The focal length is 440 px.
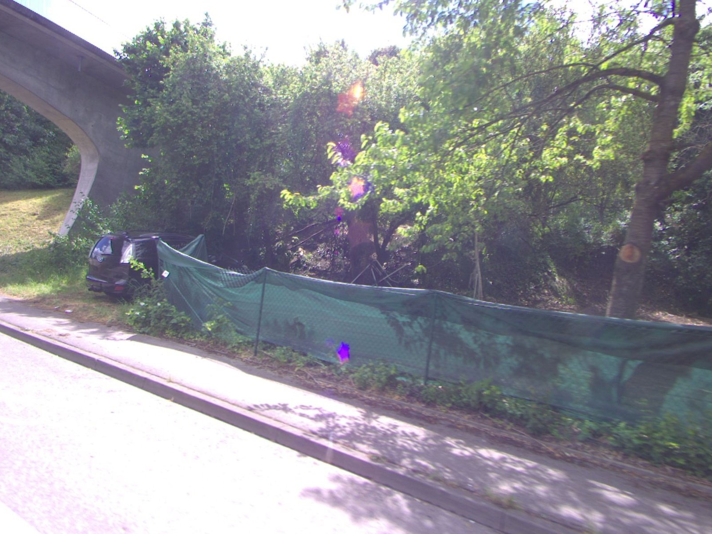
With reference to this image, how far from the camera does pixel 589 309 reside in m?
15.8

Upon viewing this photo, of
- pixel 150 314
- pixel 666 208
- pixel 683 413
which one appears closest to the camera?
pixel 683 413

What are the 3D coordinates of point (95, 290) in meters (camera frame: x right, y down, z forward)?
(-6.01, 0.53, 9.82)

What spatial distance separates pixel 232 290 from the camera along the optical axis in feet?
23.3

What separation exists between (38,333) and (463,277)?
13.4 m

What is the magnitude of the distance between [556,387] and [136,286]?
8.68 metres

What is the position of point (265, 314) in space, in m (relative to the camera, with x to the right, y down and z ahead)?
(-1.40, 0.71, 6.72)

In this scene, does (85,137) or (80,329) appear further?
(85,137)

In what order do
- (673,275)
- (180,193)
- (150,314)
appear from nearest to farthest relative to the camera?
(150,314) < (180,193) < (673,275)

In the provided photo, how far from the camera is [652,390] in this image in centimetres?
459

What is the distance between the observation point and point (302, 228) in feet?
66.0

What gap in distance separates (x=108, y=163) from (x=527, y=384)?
17.9m

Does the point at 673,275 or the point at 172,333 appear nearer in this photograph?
the point at 172,333

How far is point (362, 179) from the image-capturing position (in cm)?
585

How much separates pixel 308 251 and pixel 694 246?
48.3 feet

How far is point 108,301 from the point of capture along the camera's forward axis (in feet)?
32.4

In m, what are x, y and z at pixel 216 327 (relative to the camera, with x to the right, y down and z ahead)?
(-2.19, 0.90, 6.72)

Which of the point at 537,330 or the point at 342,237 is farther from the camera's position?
the point at 342,237

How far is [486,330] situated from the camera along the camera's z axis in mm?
5128

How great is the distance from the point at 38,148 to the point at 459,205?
3138 centimetres

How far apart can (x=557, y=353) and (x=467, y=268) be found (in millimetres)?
11640

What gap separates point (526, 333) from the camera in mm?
4998

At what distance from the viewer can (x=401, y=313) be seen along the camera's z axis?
573 cm
